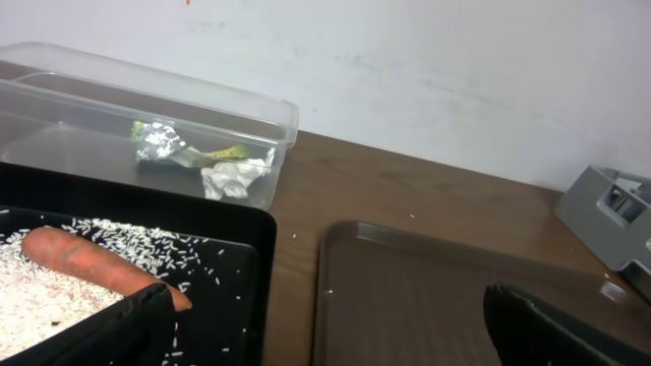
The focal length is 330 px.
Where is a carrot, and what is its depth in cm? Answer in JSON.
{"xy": [55, 248], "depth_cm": 24.5}
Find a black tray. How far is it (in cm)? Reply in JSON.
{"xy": [57, 196], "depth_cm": 29.8}
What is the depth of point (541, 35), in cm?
54.1
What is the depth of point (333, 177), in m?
0.50
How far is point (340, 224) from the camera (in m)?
0.39
